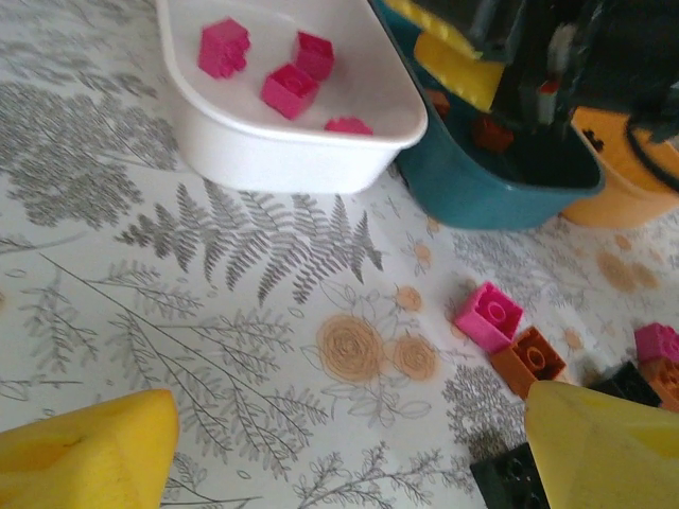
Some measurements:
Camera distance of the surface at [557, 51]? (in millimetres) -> 163 mm
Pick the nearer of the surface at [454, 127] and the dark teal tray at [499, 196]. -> The dark teal tray at [499, 196]
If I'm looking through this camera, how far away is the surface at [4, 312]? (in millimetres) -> 177 mm
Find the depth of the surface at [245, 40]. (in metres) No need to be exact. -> 0.30 m
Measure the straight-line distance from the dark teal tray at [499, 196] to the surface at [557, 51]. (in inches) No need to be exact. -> 5 in
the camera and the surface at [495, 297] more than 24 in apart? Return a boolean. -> False
